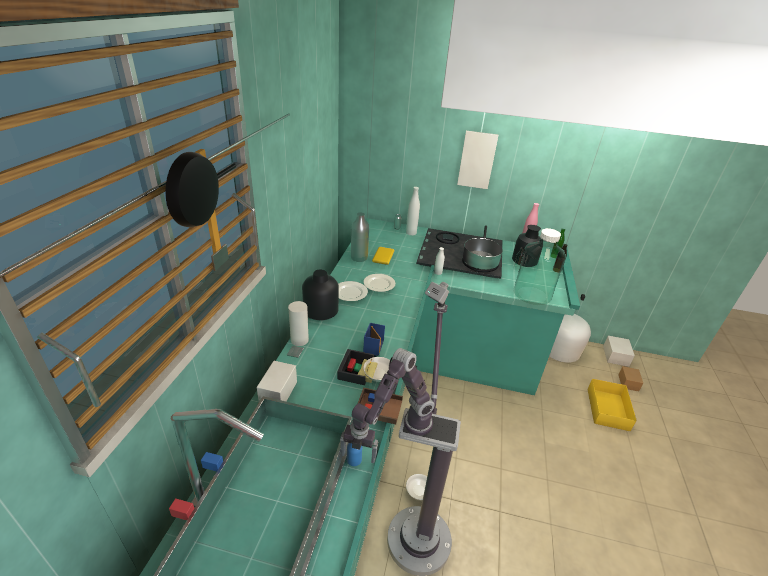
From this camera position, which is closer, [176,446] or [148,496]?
[148,496]

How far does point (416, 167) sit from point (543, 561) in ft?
9.153

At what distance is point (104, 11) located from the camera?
1.236 metres

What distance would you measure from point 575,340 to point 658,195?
4.132 ft

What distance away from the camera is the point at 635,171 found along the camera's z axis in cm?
322.3

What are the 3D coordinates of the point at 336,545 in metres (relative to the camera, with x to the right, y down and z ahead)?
(-0.175, 0.949, 1.644)

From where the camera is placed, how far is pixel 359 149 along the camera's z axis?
360.7 cm

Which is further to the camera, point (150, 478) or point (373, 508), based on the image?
point (373, 508)

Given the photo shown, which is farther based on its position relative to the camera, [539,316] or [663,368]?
[663,368]

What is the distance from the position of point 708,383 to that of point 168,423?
4.075 m

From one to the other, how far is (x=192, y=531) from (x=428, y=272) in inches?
85.50

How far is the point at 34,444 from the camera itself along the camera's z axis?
52.22 inches

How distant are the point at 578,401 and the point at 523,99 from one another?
317.8cm

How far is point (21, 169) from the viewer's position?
109.2cm

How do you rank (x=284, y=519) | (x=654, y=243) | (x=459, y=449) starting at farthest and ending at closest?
(x=654, y=243) → (x=459, y=449) → (x=284, y=519)

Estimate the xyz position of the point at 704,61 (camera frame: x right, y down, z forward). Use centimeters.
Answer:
(53.1, -37.5, 73.9)

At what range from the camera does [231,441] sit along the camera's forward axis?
6.494 ft

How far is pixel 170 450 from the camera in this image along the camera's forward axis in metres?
2.041

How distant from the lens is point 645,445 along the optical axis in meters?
3.172

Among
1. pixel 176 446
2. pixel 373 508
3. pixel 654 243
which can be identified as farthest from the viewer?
pixel 654 243

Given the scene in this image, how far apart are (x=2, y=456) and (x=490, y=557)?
90.88 inches

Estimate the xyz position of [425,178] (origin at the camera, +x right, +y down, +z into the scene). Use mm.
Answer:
(336, -886, 3611)

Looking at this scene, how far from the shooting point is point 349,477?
1.872 meters
